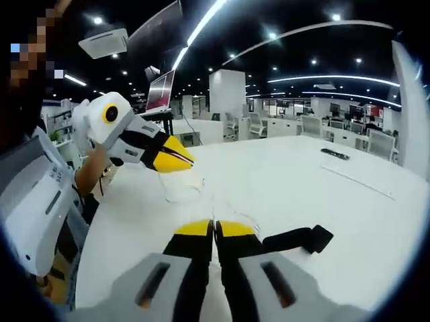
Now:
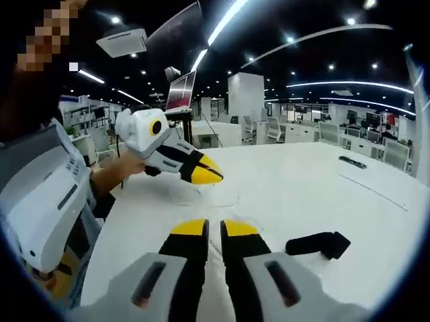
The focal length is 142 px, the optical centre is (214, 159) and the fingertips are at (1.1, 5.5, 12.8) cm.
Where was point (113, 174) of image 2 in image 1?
[89, 172]
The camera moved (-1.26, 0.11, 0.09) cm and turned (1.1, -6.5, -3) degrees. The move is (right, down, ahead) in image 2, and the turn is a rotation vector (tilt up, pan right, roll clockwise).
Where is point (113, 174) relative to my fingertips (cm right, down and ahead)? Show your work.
In image 1: (89, 172)
Lens distortion: too large to triangulate
Estimated depth ≈ 25.0 cm
Right of the camera ≈ -21.9 cm
Down from the camera ≈ 3.2 cm
Offset = (right, down, depth) - fingertips = (-21.9, 3.2, 25.0) - (1.1, 5.5, 12.8) = (-23.0, -2.3, 12.2) cm
Would closing now pinch that exact spot? no
